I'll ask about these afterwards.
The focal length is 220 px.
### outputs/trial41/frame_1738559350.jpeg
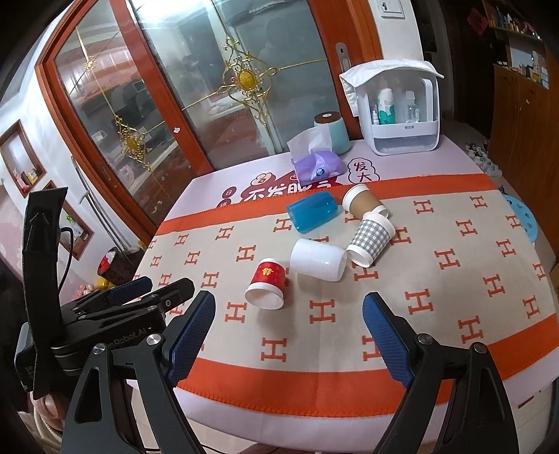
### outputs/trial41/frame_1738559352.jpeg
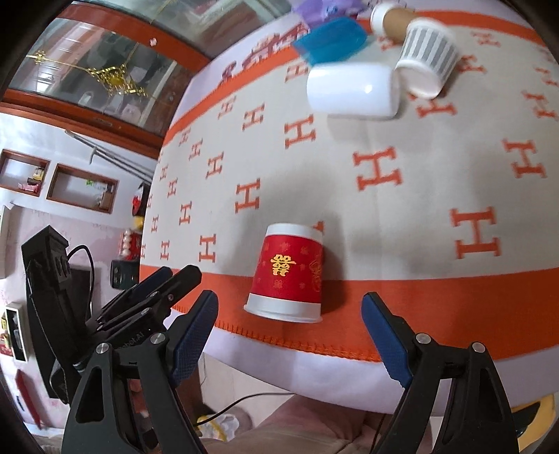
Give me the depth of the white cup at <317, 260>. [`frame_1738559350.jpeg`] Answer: Around 37.9 cm.
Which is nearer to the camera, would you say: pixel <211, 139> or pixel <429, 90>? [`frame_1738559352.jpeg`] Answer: Pixel <429, 90>.
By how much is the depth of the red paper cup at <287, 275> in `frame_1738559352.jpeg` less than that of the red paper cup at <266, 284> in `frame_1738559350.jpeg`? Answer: 19.3 cm.
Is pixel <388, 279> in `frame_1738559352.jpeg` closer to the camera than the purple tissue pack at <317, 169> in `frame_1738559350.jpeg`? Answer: Yes.
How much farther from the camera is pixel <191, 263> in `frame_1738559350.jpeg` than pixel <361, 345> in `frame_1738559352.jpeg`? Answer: 37.4 cm.
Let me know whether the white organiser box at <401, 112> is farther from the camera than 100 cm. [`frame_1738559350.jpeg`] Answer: No.
